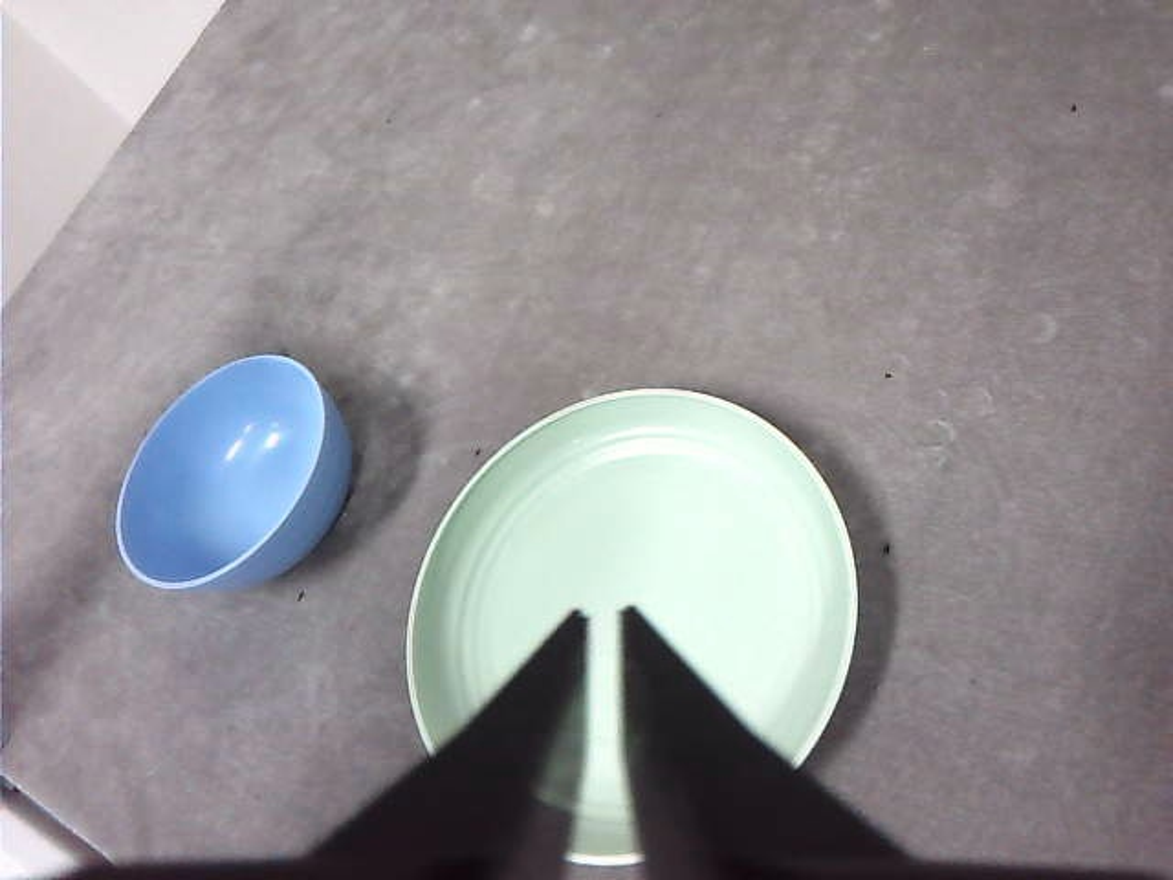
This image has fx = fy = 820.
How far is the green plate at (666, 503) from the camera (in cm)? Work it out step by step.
Real size ~ 18.8 cm
Edge pixels: (466, 486), (811, 747)
Apparent size = sqrt((811 - 466)**2 + (747 - 486)**2) = 433 px
Distance from the camera = focal length * real size / apparent size = 820 * 18.8 / 433 = 35.6 cm
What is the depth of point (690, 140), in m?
0.488
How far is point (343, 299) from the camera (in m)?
0.548
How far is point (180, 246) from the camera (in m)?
0.658
